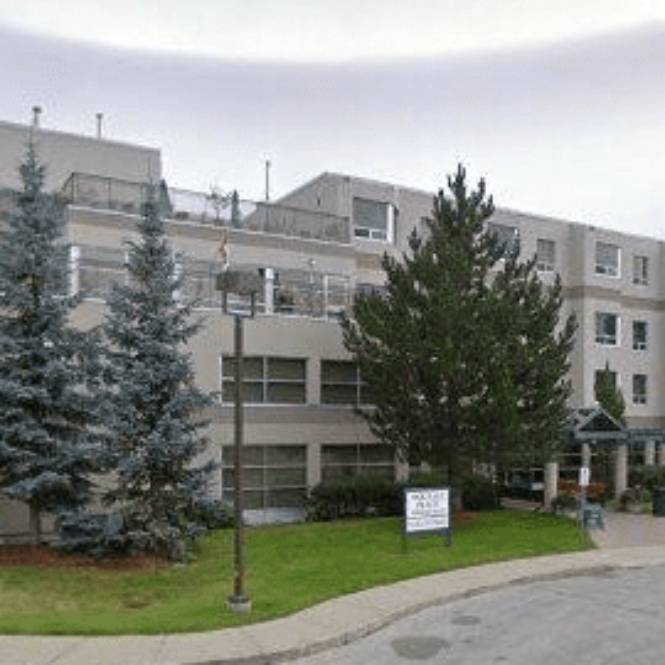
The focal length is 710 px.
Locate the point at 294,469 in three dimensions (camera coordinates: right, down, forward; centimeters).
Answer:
(-122, 447, 2219)

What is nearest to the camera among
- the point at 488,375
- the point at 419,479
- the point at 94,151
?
the point at 488,375

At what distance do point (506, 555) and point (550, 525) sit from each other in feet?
17.9

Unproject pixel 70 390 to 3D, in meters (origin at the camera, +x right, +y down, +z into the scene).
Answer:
(-5.98, 1.41, 16.07)

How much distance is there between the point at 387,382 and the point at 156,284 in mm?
7477

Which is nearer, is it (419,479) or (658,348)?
(419,479)

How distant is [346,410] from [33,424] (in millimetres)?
10417

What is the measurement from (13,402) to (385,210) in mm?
18257

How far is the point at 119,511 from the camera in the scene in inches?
604

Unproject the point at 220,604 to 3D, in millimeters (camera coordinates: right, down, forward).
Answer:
(-1830, 4478, 11035)

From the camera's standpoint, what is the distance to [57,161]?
1223 inches

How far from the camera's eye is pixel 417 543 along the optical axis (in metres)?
17.2

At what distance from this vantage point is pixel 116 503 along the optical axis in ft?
51.9

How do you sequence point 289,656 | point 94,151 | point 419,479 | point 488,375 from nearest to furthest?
1. point 289,656
2. point 488,375
3. point 419,479
4. point 94,151

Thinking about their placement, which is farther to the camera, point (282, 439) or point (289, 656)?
point (282, 439)

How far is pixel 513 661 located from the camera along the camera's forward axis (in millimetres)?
8486

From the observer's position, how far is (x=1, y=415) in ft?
50.1

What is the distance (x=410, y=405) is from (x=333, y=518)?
178 inches

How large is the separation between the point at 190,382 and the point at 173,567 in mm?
4152

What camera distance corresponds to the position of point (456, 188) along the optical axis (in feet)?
74.8

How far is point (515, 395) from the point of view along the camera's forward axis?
64.9 ft

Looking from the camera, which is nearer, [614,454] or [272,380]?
[272,380]

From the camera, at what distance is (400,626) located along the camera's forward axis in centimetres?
1023
